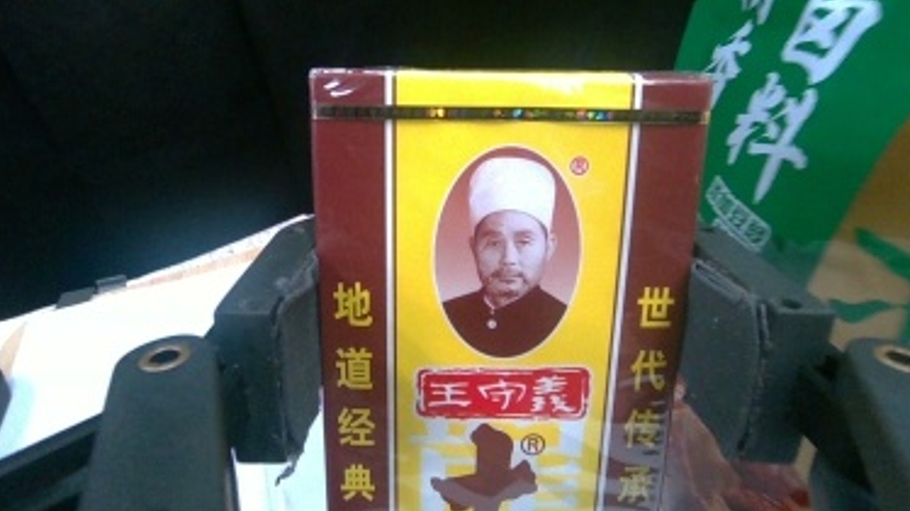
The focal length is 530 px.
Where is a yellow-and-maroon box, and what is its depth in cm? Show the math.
Position in the image: (507, 178)
Edge pixels: (319, 290), (684, 290)
Apparent size = 684 - 319 = 365 px
Physical size ≈ 5.7 cm
Distance = focal length * physical size / apparent size = 530 * 5.7 / 365 = 8.3 cm
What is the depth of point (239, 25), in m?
0.972
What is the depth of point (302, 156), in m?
1.150
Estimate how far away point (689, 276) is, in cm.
8.2
